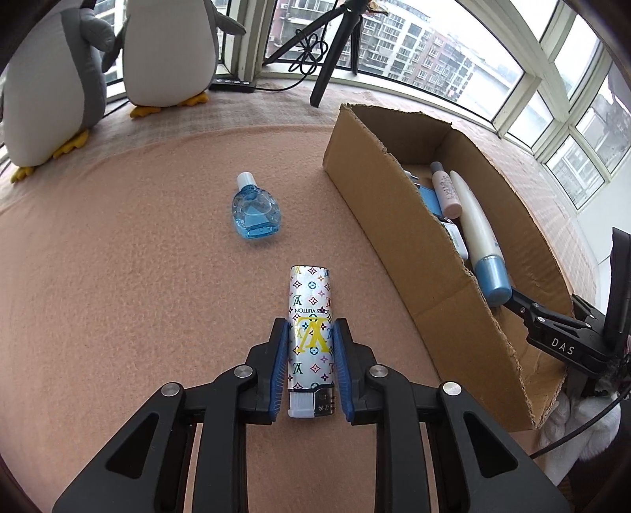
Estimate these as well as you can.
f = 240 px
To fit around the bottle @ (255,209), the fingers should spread 1.1 inches.
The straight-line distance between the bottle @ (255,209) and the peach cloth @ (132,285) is 3.6 inches.
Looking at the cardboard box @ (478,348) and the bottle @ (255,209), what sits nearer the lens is the cardboard box.
